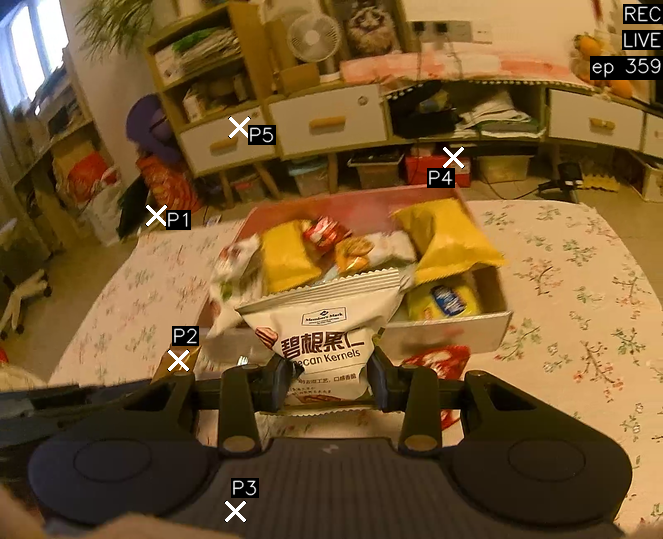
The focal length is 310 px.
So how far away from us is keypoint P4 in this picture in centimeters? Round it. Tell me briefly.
It's about 91cm away.
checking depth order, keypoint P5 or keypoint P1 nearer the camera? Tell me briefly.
That's keypoint P5.
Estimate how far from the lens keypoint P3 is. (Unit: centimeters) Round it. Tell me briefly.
Approximately 4cm.
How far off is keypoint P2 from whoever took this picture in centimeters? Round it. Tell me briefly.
The depth is 18cm.
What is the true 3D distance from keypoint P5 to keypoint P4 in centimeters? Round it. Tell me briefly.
~74cm
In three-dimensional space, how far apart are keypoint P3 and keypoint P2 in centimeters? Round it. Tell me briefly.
Somewhere around 16cm.
